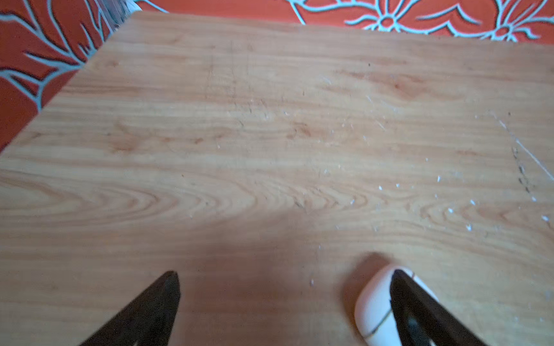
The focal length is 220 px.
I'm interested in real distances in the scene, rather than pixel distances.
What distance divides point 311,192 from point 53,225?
0.213m

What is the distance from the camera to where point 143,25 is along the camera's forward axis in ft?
1.151

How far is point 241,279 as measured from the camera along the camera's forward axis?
0.165 m

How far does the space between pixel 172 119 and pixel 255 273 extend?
179mm

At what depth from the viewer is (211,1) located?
0.384 meters

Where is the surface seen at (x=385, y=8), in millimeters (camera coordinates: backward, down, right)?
(-380, -288, 203)

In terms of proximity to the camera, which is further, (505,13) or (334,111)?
(505,13)

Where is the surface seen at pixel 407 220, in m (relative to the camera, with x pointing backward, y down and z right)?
(-0.192, 0.039, 0.116)

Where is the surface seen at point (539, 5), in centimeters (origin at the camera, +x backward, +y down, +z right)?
(-36.2, -28.6, 48.0)

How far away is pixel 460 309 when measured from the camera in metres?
0.159

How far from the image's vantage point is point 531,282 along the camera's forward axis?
0.169 m

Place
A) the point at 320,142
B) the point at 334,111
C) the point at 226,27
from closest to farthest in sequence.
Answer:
the point at 320,142 → the point at 334,111 → the point at 226,27

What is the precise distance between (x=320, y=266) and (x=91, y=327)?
0.513 feet

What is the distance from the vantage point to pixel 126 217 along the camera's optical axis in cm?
18.7

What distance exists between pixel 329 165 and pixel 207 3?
38.1 centimetres

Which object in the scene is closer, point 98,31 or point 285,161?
point 285,161

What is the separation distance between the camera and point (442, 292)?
16.4cm

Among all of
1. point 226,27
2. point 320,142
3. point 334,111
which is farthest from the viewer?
point 226,27

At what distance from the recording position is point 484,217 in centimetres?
19.6

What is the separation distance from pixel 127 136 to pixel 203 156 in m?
0.086

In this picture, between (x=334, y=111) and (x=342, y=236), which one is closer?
(x=342, y=236)

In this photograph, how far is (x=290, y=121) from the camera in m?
0.250

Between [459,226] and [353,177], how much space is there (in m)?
0.097
